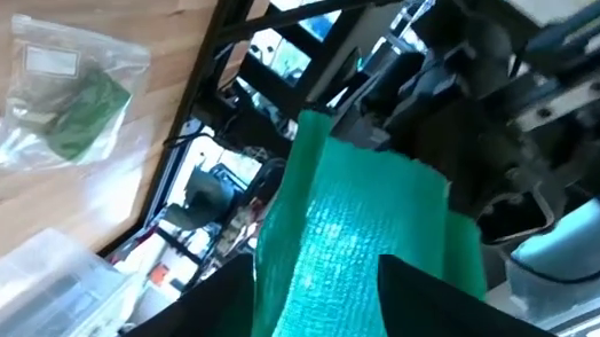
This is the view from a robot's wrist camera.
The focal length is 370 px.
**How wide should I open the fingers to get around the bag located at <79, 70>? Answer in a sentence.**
Measured across, the bag located at <79, 70> comes to 114 mm.

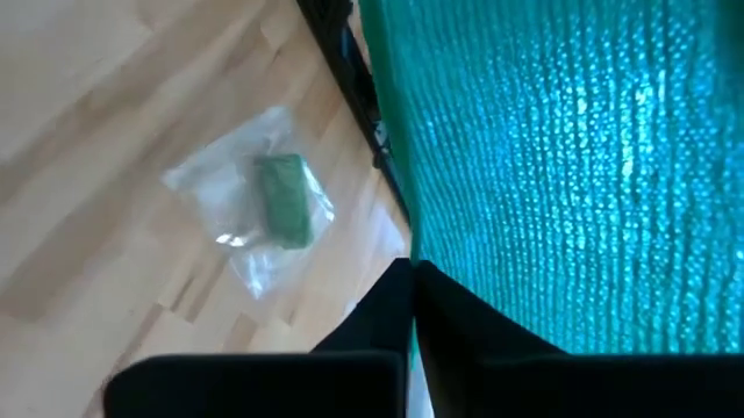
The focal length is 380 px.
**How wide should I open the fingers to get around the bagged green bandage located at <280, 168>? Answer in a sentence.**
Measured across, the bagged green bandage located at <280, 168> comes to 45 mm.

